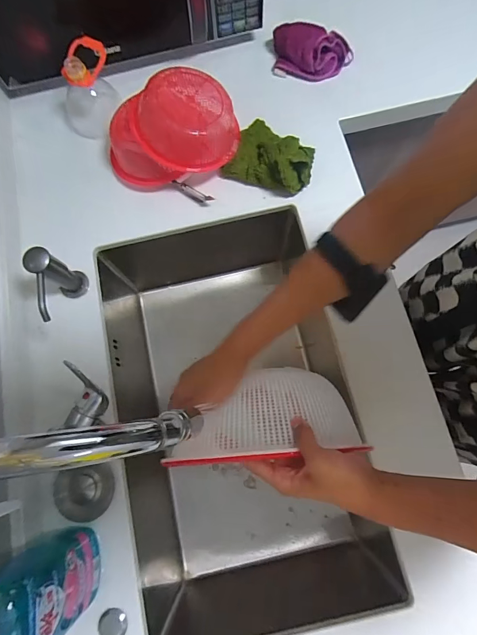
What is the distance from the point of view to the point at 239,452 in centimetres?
36.3

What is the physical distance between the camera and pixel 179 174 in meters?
0.596

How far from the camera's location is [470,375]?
573 millimetres

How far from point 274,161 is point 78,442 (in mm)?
500

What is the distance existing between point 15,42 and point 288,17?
0.552 m

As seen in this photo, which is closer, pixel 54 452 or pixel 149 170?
pixel 54 452

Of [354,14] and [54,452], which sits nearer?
[54,452]

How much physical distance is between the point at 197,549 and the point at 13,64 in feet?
2.991

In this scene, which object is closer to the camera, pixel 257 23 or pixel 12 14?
pixel 12 14

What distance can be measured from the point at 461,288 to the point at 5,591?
2.065 ft

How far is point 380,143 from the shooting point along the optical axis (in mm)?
784

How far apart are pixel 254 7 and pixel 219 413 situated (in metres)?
0.695

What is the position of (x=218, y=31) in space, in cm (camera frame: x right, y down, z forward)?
(-3.6, -52.0, 66.1)

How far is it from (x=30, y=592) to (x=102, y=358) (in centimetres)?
30.3

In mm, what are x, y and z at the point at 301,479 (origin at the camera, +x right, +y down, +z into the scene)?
(61, 156, 350)

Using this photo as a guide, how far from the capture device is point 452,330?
1.771ft

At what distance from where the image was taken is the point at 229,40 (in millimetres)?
681

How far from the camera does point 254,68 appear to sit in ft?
2.313

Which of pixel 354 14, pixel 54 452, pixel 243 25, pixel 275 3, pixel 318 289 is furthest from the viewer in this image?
pixel 354 14

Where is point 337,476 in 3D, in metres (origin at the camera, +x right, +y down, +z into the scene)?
(0.090, 0.145, 0.330)

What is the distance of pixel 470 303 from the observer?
490 mm

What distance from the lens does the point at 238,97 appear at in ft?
2.434

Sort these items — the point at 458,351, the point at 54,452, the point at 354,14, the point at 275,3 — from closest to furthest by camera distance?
the point at 54,452, the point at 458,351, the point at 275,3, the point at 354,14
